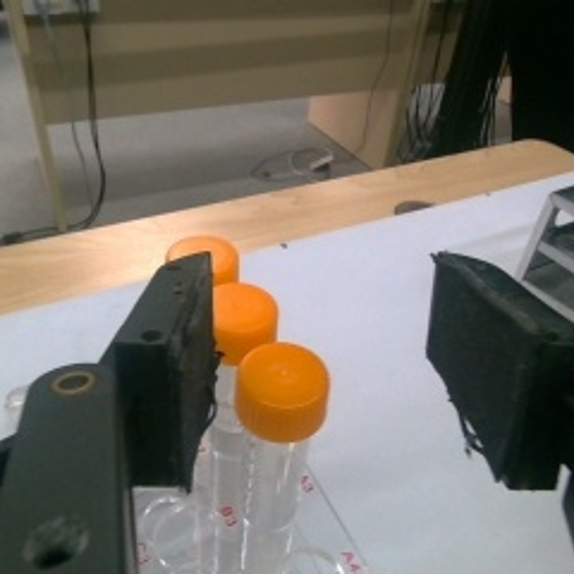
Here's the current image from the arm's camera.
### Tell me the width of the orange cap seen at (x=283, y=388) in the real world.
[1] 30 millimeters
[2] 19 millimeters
2

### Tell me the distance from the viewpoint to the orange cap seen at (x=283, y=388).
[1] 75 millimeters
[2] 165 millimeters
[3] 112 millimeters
3

